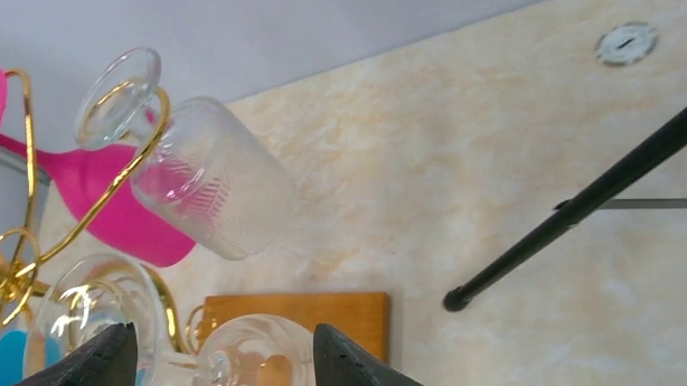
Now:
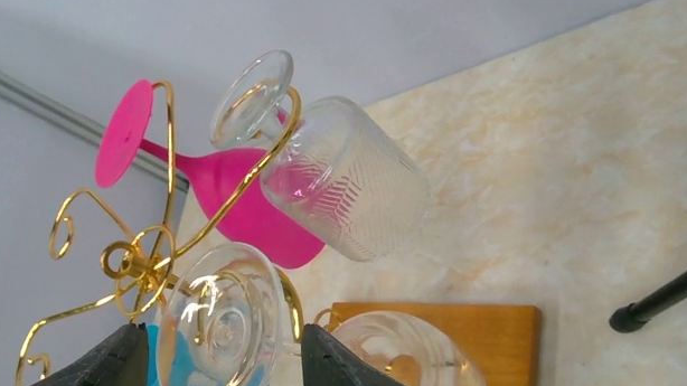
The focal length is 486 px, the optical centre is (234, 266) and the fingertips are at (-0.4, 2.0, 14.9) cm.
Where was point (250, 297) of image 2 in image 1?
[125, 306]
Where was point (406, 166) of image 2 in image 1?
[274, 166]
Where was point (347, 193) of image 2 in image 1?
[219, 194]
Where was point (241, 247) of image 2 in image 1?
[116, 255]
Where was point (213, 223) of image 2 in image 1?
[82, 225]
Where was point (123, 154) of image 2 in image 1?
out of view
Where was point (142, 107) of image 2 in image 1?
out of view
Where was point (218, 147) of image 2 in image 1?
[84, 146]
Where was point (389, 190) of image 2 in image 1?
[259, 191]
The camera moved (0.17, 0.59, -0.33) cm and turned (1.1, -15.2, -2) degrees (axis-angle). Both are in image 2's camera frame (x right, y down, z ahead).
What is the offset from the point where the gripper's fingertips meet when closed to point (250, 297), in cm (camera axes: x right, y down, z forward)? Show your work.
Same point in image 1: (125, 306)
Lens distortion: small
With the camera's turn undone = (125, 306) rotated by (-1.1, 15.2, 2) degrees = (254, 313)
Parallax in y = 313 − 297 = 16 px
Pixels from centre = 313 − 266 = 47 px
Depth = (focal length × move down − pixels from centre × move ahead) / parallax = (486 × 0.59 − 47 × (-0.33)) / 16 = (286.74 − (-15.51)) / 16 = 302.25 / 16 = 18.9 cm
Right of the camera = (x − centre x) × depth / focal length = (250 − 234) × 18.9 / 486 = 0.6 cm
Down from the camera = (y − centre y) × depth / focal length = (297 − 266) × 18.9 / 486 = 1.2 cm
From the fingertips = (right, down, depth) − fingertips = (0.6, 1.2, 18.9) − (-0.4, 2.0, 14.9) = (1.0, -0.8, 4.0) cm
Between the fingers? no
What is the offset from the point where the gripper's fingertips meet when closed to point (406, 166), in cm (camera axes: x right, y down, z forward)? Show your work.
Same point in image 1: (274, 166)
Lens distortion: small
With the camera's turn undone = (274, 166) rotated by (-1.1, 15.2, 2) degrees = (413, 174)
Parallax in y = 174 − 166 = 8 px, too small to triangulate
Depth ≈ 26.7 cm
Right of the camera = (x − centre x) × depth / focal length = (406 − 234) × 26.7 / 486 = 9.4 cm
Down from the camera = (y − centre y) × depth / focal length = (166 − 266) × 26.7 / 486 = -5.5 cm
From the fingertips = (right, down, depth) − fingertips = (9.4, -5.5, 26.7) − (-0.4, 2.0, 14.9) = (9.8, -7.5, 11.8) cm
Between the fingers? no
